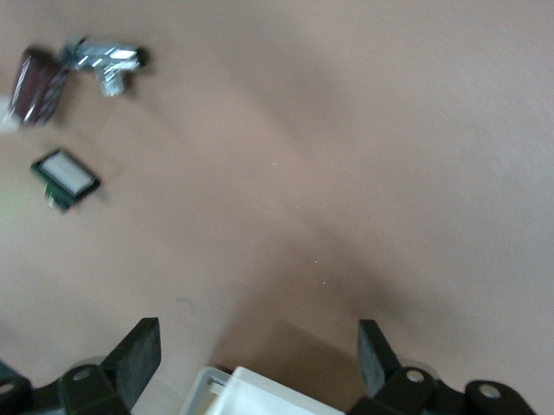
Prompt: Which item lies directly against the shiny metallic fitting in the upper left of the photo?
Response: A dark brownish cylindrical object

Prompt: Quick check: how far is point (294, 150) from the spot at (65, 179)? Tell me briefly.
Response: roughly 216 mm

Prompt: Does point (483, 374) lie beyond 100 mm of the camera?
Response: Yes

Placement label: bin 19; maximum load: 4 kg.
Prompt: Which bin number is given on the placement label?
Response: The placement label gives bin number 19.

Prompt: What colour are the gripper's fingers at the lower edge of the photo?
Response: Black

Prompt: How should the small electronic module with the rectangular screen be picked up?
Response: It should be gripped gently by its edges, without pressing on the screen.

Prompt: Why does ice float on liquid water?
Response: Ice floats because it is less dense than liquid water.

